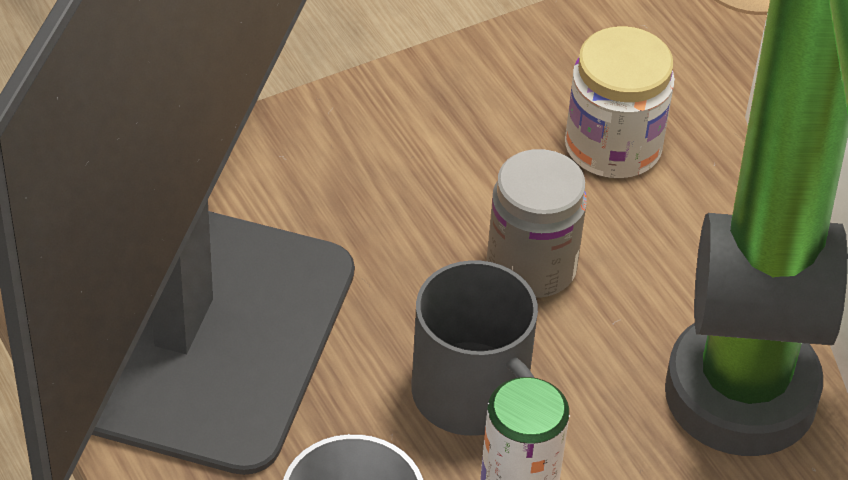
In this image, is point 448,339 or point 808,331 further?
point 448,339

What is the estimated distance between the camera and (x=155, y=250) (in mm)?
1407

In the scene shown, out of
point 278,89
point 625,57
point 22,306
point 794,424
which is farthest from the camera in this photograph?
point 278,89

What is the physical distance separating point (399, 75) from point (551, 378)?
0.329 m

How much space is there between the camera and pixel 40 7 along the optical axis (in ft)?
9.225

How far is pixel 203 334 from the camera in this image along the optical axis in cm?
160.0

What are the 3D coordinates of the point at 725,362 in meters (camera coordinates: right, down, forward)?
(0.210, 0.085, 1.527)

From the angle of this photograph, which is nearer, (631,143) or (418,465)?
(418,465)

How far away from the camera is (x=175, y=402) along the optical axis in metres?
1.559

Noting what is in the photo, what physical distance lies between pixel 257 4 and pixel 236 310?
0.243 metres

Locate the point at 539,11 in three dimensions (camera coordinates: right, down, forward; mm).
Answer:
(98, -193, 1855)

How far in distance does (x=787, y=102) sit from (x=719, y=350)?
22.5 centimetres

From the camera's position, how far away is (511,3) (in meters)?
2.851

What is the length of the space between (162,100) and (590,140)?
1.520 feet

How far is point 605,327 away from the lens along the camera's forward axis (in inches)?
64.25

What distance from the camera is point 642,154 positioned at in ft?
5.611

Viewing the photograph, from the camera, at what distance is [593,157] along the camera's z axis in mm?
1714

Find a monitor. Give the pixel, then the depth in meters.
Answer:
(135, 218), 1.347 meters
